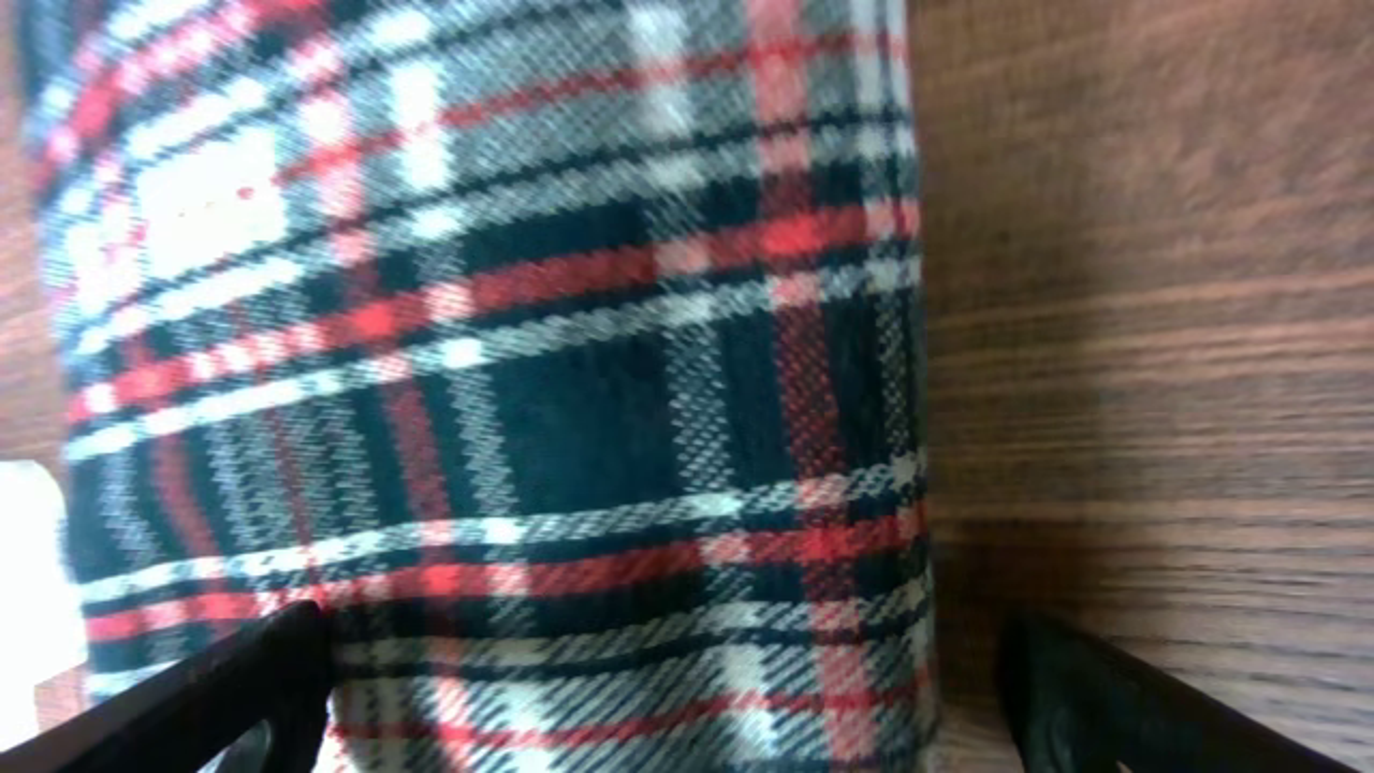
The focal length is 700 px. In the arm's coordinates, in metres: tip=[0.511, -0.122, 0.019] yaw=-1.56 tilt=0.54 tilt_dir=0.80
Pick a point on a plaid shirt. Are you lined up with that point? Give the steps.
Plaid shirt: pixel (484, 269)
Spot straight below the gripper: (679, 639)
Offset right in the picture ≈ -0.014 m
Offset up in the picture ≈ 0.048 m
Picture right, in the arm's axes = (cos(yaw), sin(yaw)) = (cos(-1.56), sin(-1.56)) = (0.011, -1.000)
Picture up, in the arm's axes = (-sin(yaw), cos(yaw)) = (1.000, 0.011)
Move = offset right × picture right + offset up × picture up = -0.014 × (0.011, -1.000) + 0.048 × (1.000, 0.011) = (0.048, 0.015) m
New position = tip + move = (0.511, -0.122) + (0.048, 0.015) = (0.559, -0.107) m
Length of the move = √(0.048² + 0.015²) = 0.050 m
Lined up (within 0.02 m)? 0.050 ≥ 0.02, so no
